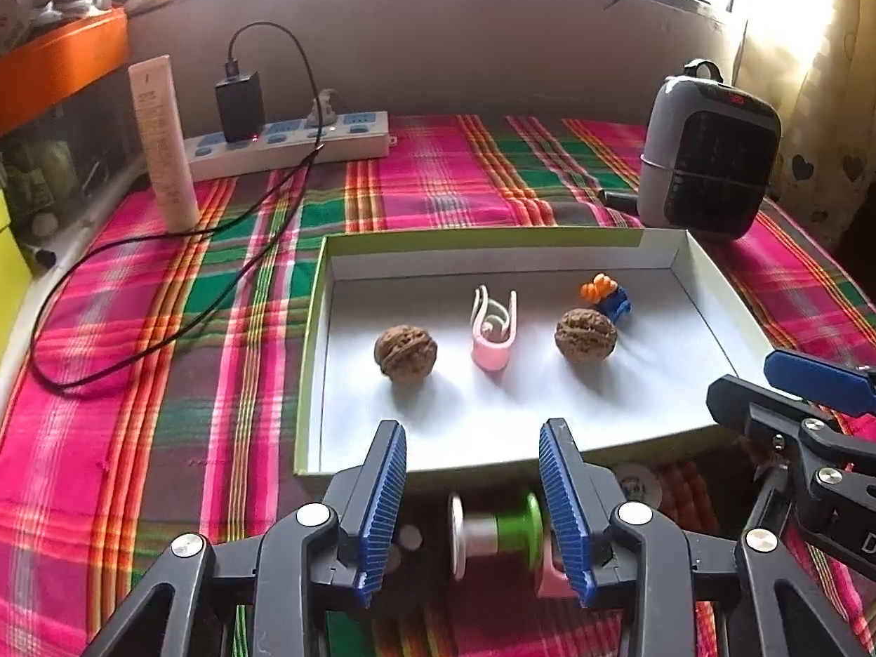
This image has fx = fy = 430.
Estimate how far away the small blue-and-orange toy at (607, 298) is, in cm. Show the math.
Physical size ≈ 2.8 cm
Edge pixels: (590, 281), (623, 314)
Size in pixels = √((623 − 590)² + (314 − 281)²) = 47 px
Distance = focal length × physical size ÷ size in pixels = 430 × 2.8 ÷ 47 = 25.6 cm
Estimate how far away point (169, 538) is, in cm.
14.0
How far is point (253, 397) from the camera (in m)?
0.199
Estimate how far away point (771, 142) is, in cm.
26.0
